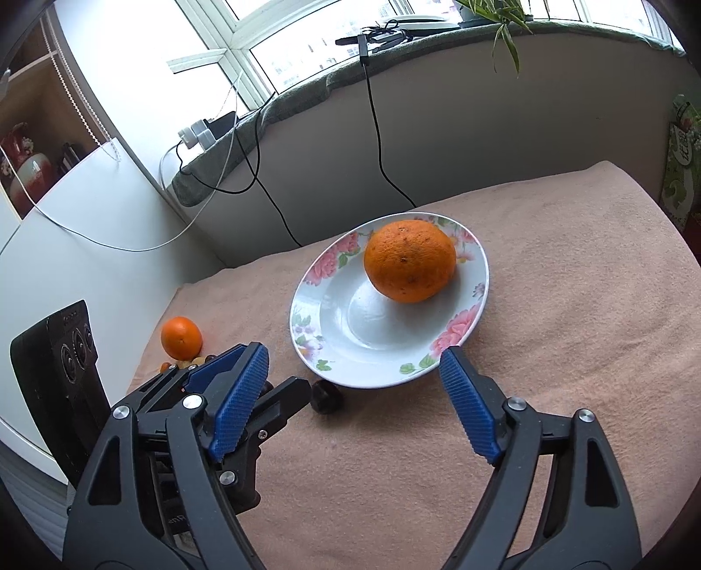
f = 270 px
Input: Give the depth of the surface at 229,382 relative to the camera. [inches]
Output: 3.2 inches
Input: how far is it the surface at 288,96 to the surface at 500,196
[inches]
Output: 13.5 inches
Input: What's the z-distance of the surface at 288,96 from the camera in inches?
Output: 13.8 inches
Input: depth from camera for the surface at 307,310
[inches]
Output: 10.0 inches
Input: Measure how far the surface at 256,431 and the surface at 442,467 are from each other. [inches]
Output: 4.6 inches
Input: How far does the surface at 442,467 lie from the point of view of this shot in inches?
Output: 5.2 inches
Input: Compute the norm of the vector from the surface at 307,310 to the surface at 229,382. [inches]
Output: 6.7 inches
